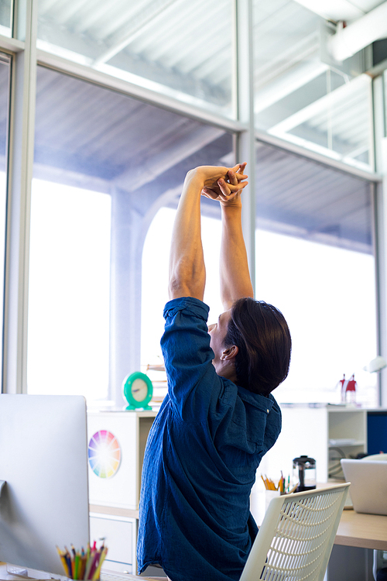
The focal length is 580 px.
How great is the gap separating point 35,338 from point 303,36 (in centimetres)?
306

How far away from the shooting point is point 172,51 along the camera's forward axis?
358 cm

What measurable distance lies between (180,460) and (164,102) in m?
2.79

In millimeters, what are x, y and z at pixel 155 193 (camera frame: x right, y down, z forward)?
(-220, -570, 3420)

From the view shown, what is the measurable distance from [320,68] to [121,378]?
2.93 meters

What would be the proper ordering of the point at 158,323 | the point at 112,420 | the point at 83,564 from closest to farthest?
the point at 83,564 < the point at 112,420 < the point at 158,323

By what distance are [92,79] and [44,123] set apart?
43 cm

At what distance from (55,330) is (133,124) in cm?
131

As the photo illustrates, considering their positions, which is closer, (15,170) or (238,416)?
(238,416)

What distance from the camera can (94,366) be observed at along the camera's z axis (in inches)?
119

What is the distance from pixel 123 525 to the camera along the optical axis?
2326 millimetres

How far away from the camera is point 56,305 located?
2.88 meters

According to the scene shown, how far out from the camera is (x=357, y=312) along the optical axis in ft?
15.9

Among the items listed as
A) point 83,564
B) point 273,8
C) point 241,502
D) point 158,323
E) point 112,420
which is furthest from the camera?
point 273,8

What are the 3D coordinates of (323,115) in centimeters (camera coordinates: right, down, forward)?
(102, -138, 457)

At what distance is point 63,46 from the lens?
303cm

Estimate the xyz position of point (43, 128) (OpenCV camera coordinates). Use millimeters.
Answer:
(-751, -809, 2920)

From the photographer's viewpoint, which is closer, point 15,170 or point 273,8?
point 15,170

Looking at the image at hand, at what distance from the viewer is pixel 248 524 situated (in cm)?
131

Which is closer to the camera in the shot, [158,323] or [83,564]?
[83,564]

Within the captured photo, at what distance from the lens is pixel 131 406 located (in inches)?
106

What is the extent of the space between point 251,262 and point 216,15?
64.7 inches

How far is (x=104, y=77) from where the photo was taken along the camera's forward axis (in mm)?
3178
